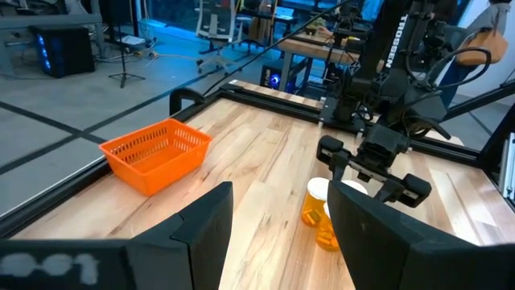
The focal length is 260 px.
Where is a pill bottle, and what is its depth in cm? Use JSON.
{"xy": [311, 213], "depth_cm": 39.2}
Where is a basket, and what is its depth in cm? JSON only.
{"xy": [153, 155], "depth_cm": 48.8}
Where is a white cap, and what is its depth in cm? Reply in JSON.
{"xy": [317, 184], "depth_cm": 38.7}
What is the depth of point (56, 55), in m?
2.559
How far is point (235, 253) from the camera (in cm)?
34.0
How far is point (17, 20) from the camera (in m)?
2.407
